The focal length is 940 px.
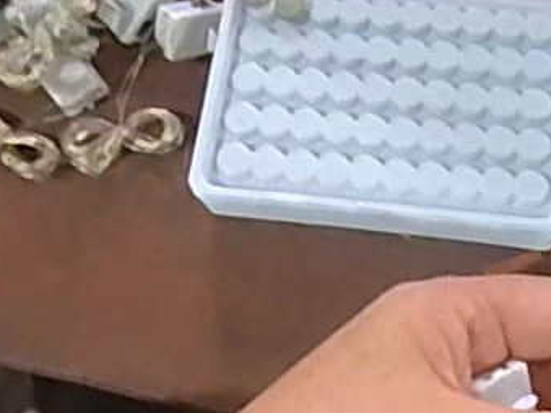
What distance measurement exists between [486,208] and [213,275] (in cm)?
10.5

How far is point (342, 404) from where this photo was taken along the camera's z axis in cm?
22.4

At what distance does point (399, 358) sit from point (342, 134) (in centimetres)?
12.1

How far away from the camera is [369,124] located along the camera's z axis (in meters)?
0.336

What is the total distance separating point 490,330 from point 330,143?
0.113 metres

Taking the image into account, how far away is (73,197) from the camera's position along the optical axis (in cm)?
37.5

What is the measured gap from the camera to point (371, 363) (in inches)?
9.16

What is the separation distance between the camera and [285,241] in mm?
357

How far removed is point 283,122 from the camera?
34.0cm

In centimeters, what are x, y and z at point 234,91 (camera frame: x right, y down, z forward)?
(-1.4, -4.2, 34.8)

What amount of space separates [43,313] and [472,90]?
0.582 ft

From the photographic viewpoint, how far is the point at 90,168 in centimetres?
37.5

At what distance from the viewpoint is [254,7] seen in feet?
1.170

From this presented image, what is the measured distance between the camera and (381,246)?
1.172 feet

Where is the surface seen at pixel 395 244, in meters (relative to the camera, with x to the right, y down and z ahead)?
(0.046, 0.015, 0.357)

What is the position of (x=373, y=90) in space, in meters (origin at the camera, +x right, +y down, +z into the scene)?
(0.036, -0.043, 0.340)

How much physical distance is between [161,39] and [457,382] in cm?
20.0
